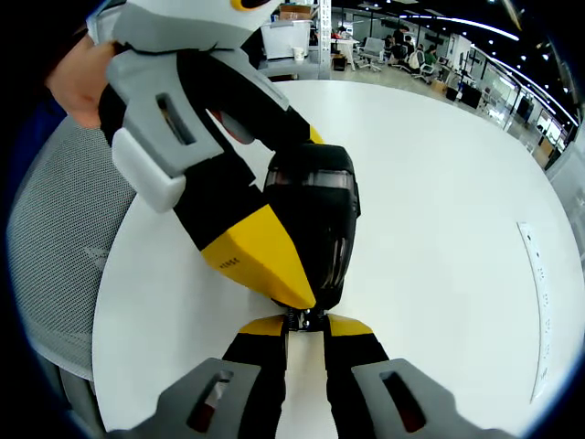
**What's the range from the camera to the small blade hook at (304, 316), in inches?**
4.2 in

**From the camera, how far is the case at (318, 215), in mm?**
76 mm

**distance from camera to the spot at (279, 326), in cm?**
8.8 cm

